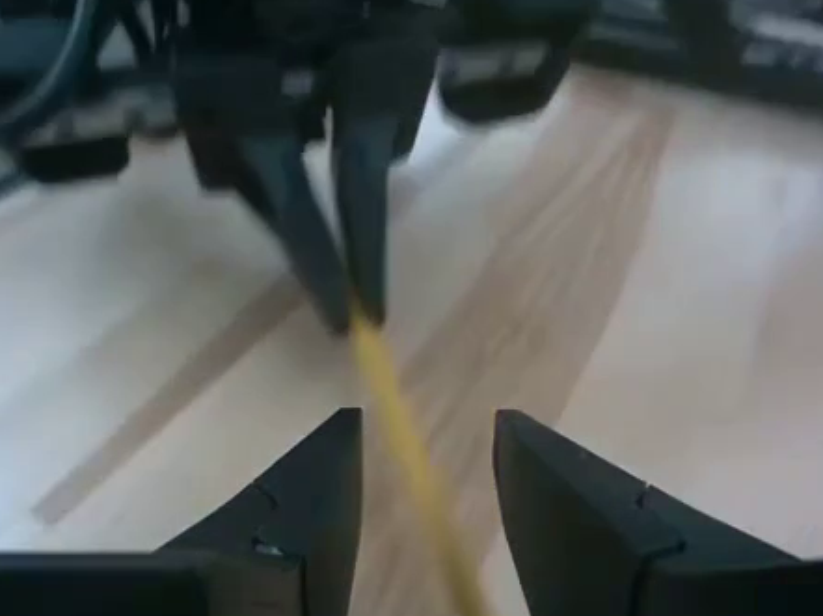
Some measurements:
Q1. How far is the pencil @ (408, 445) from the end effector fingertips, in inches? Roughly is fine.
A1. 2 in

